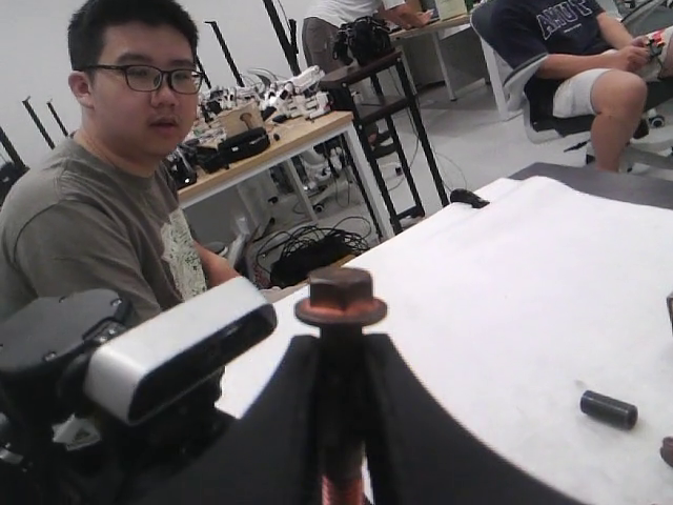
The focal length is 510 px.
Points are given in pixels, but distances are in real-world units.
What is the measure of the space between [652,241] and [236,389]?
481 millimetres

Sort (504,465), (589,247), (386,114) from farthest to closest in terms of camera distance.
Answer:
(386,114)
(589,247)
(504,465)

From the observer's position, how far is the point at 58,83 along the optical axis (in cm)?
326.0

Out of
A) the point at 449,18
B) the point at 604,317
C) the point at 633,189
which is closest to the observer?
the point at 604,317

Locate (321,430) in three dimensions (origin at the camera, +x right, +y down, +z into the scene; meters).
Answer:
(-0.003, 0.042, 0.109)

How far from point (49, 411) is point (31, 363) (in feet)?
0.068

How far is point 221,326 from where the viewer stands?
19.5 centimetres

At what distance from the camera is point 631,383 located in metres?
0.401

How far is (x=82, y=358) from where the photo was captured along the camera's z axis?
0.188m

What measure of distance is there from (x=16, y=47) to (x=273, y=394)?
378.3cm

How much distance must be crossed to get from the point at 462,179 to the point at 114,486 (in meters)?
2.838

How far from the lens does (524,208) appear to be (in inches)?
28.24

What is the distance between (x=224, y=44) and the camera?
10.967 feet

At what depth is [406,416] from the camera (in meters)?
0.082

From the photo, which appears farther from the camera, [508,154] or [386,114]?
[508,154]

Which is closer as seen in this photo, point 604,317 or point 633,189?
point 604,317

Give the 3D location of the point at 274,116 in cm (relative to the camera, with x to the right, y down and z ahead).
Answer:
(-25.3, -46.6, 212.5)

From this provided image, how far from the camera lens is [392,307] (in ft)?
2.041

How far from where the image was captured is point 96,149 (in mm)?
728

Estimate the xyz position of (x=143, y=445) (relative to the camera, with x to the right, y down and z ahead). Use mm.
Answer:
(-75, 84, 203)

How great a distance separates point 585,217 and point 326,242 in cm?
167.4

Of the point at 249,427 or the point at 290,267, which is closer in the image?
the point at 249,427

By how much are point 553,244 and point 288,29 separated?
2002 millimetres
